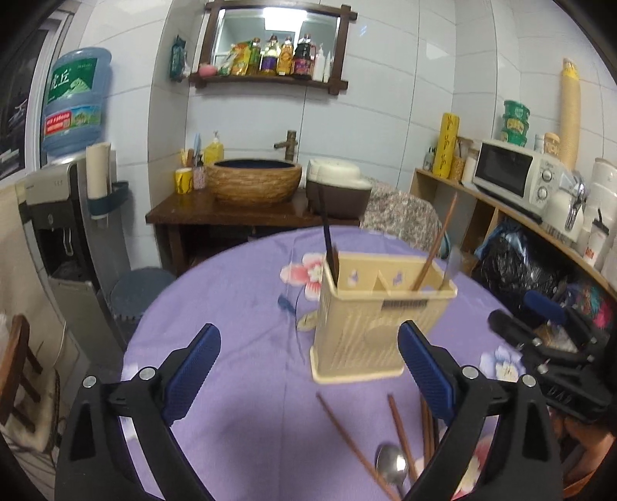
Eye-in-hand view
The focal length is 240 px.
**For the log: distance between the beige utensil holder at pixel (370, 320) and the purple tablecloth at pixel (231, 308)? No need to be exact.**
24 centimeters

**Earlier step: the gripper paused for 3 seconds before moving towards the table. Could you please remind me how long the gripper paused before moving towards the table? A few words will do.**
For 3 seconds.

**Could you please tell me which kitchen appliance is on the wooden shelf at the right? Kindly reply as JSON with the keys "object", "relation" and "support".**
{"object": "microwave", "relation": "on", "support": "wooden shelf"}

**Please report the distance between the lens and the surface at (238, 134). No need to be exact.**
102 centimeters

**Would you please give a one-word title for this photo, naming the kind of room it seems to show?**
Kitchen

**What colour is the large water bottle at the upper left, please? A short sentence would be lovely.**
The large water bottle is blue.

